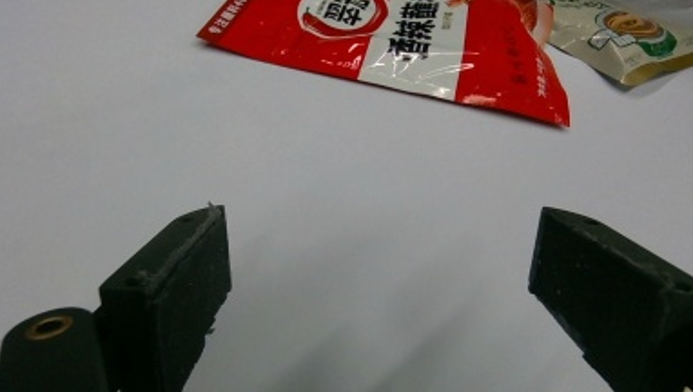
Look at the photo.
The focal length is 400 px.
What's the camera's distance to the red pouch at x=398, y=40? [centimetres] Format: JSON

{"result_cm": 25.4}

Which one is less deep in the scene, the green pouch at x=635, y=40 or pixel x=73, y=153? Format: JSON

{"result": "pixel x=73, y=153"}

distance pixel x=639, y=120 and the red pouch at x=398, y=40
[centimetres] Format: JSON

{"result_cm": 16.0}

